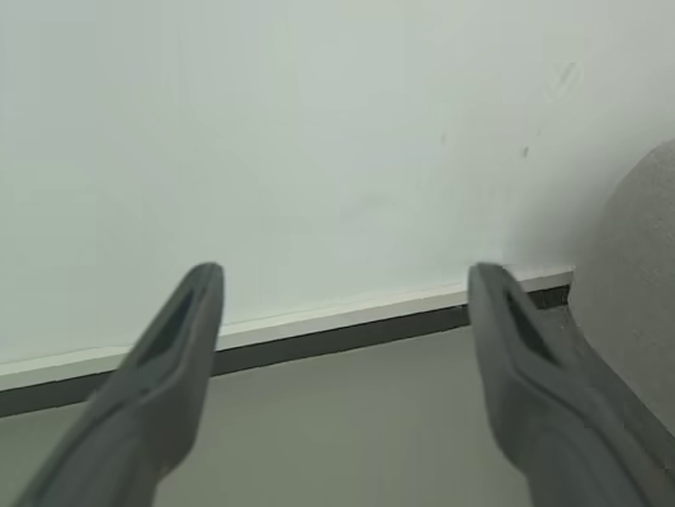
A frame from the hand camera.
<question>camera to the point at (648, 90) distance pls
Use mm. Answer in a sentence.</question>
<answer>The point at (648, 90) has a depth from the camera of 711 millimetres.</answer>
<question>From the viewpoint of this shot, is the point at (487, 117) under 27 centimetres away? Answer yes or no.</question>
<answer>no</answer>
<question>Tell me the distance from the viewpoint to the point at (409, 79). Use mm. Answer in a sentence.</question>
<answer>The point at (409, 79) appears at a camera distance of 603 millimetres.</answer>
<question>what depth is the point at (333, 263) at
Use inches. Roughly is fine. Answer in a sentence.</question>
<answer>Measured from the camera, the point at (333, 263) is 27 inches away.</answer>
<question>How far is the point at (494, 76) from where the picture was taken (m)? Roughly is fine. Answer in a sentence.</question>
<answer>The depth of the point at (494, 76) is 0.63 metres.</answer>
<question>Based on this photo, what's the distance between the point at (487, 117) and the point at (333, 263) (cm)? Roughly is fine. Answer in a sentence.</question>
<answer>The actual distance between the point at (487, 117) and the point at (333, 263) is close to 23 centimetres.</answer>
